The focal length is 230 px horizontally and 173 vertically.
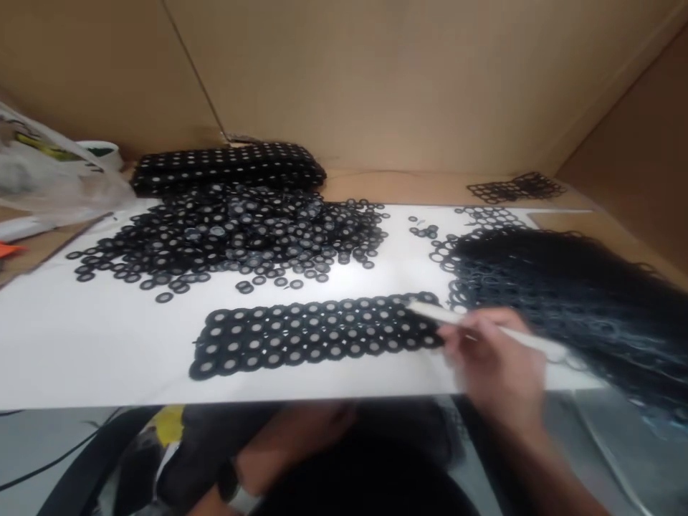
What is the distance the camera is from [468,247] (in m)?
0.389

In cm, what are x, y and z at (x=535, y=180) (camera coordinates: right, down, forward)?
(47.8, -25.5, 53.6)

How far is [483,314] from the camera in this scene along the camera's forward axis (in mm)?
204

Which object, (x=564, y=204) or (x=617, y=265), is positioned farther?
(x=564, y=204)

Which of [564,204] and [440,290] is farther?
[564,204]

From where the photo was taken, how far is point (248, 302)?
1.012 ft

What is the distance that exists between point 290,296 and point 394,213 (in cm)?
29.4

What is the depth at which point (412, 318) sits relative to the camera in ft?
0.962

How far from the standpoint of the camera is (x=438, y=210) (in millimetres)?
469

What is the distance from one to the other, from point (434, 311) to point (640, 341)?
10.10 inches

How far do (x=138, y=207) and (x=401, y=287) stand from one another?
503 millimetres

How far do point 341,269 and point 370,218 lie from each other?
0.509 feet

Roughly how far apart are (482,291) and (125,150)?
29.93 inches

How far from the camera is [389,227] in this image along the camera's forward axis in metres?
0.422

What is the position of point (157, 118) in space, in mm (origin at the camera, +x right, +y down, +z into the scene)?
(-376, -374, 488)

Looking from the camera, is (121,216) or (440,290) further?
(121,216)

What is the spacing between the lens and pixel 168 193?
0.419 meters

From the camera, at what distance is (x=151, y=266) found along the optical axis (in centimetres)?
34.4

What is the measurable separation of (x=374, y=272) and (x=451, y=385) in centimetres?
20.0

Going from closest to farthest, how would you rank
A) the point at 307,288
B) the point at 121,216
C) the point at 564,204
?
the point at 307,288 < the point at 121,216 < the point at 564,204

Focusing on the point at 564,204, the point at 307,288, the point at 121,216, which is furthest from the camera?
the point at 564,204

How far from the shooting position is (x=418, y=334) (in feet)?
0.915

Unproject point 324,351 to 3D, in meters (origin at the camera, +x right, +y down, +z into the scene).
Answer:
(-0.021, 0.143, 0.263)
